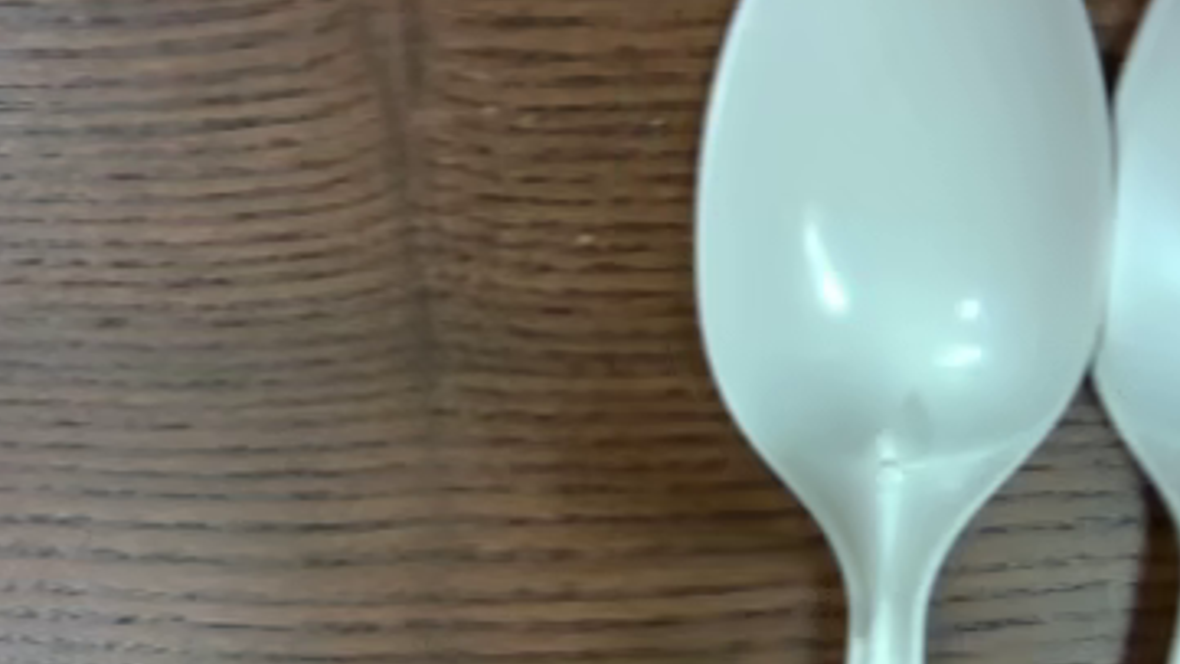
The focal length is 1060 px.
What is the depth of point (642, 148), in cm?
9.7
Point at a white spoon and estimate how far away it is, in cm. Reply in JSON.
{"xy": [903, 171], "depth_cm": 9.4}
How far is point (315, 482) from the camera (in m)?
0.107
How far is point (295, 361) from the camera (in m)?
0.103
